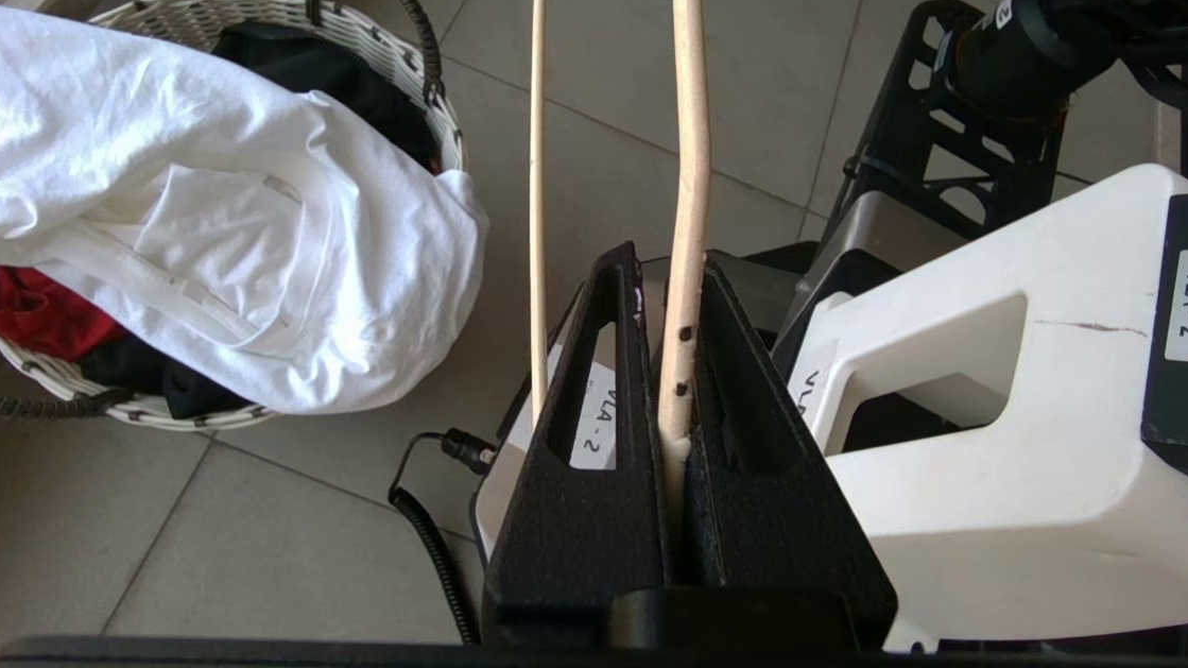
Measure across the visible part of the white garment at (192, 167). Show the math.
True span ≈ 19.5 cm
Edge pixels: (130, 329), (232, 64)
Span in the image = √((232 - 130)² + (329 - 64)²) = 284 px
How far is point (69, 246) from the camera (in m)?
0.434
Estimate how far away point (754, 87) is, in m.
1.102
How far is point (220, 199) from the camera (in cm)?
46.2
